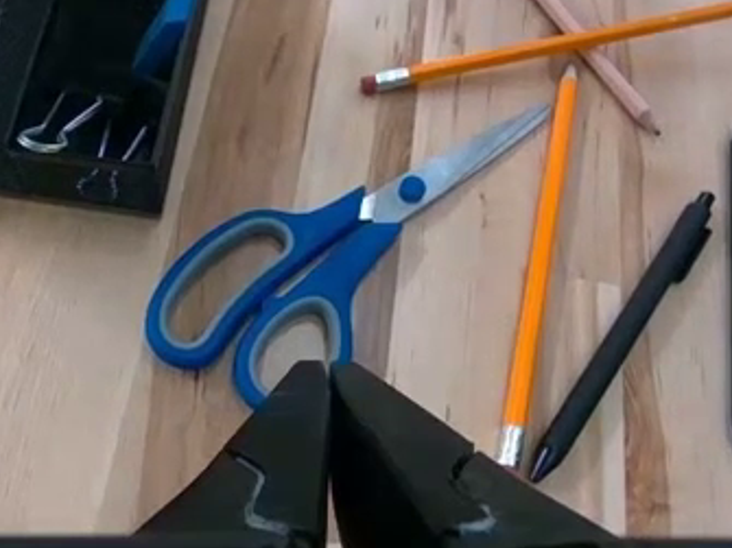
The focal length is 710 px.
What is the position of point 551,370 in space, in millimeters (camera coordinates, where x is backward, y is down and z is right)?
(-269, 35, 67)

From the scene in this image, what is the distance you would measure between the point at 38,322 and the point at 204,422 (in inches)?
2.75

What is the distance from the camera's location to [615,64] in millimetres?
331

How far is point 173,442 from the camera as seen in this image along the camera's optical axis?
9.17 inches

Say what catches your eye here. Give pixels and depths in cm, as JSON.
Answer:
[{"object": "blue-handled scissors", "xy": [293, 269], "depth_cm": 26.0}]

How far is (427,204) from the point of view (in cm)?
28.6

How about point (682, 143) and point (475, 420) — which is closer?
point (475, 420)

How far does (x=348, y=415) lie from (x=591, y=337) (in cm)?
20.9

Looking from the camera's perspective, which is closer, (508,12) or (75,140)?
(75,140)

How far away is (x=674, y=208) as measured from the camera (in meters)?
0.306

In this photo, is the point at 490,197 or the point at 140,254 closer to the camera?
the point at 140,254

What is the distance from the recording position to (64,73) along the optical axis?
10.43 inches

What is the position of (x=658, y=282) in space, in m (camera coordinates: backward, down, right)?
(-0.283, 0.003, 0.110)

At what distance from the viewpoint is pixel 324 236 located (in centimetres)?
26.5

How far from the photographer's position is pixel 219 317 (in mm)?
247

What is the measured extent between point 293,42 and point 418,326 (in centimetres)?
13.6

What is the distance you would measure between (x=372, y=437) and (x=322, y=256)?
19.3 cm

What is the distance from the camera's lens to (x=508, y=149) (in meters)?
0.303
